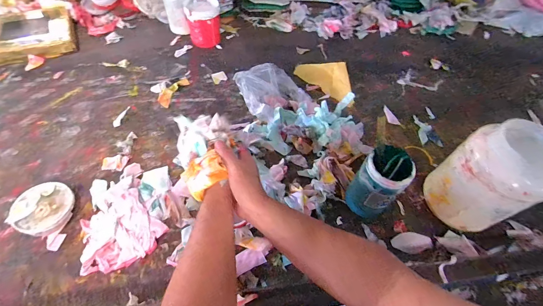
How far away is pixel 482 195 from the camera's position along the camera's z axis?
54.4cm

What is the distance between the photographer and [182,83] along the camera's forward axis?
34.10 inches

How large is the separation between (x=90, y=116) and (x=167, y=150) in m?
0.257

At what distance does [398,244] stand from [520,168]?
26.8 cm

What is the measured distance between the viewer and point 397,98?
0.906 meters

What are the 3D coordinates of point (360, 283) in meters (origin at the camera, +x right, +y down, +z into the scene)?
(0.131, 0.191, 0.408)

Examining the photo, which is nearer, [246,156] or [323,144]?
[246,156]

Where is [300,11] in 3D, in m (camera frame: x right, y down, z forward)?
(0.112, -0.544, 1.077)

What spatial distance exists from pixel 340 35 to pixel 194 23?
0.541m

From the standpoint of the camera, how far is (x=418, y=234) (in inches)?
24.95

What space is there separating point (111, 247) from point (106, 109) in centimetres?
41.7

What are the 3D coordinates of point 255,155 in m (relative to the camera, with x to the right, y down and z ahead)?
(-0.042, 0.006, 0.726)

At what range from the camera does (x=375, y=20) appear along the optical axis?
1.100 metres

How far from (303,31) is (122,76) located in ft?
2.176

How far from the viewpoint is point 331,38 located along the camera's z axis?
1.070 m

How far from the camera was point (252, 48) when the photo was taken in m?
1.003

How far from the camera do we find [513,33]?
3.762ft

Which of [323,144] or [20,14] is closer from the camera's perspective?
[323,144]

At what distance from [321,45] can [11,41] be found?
1009 millimetres

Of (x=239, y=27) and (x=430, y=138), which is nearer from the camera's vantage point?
(x=430, y=138)

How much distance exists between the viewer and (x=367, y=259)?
41.4 cm

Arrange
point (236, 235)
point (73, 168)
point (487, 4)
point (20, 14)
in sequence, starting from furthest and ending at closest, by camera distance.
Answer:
point (487, 4), point (20, 14), point (73, 168), point (236, 235)

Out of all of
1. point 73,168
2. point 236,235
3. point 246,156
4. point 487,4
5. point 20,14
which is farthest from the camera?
point 487,4
